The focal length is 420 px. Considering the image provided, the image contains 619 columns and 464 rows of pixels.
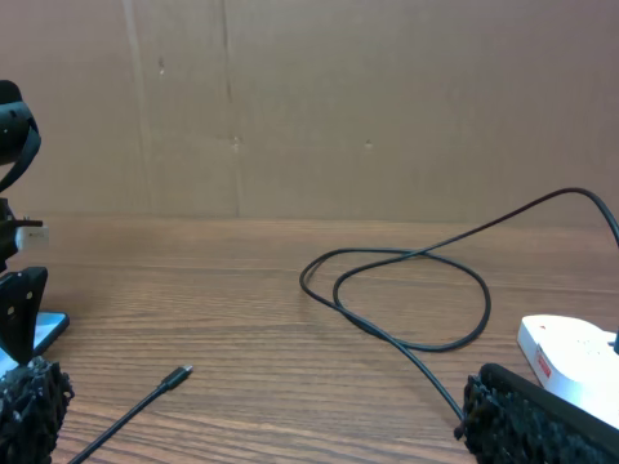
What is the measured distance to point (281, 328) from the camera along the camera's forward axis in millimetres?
404

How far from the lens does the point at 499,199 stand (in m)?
0.604

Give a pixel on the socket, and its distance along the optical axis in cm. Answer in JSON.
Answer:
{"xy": [592, 357], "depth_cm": 29.2}

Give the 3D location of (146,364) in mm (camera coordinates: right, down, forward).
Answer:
(-144, 117, 358)

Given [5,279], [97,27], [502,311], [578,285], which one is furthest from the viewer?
[97,27]

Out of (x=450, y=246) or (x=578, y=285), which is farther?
(x=450, y=246)

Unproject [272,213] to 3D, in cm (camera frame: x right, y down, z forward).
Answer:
(-5.8, -2.9, 64.5)

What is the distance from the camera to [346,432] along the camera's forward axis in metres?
0.300

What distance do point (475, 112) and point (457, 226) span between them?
0.154 metres

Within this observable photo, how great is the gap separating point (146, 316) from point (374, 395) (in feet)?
0.788

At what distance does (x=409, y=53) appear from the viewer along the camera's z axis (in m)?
0.538

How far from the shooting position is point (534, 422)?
7.8 cm

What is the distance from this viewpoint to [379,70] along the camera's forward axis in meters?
0.549

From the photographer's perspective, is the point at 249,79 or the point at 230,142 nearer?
the point at 249,79

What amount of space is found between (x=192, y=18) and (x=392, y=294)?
43.5cm

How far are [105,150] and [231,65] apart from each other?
0.245 metres

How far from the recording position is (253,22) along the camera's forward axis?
538 millimetres

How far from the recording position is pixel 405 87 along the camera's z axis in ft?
1.820
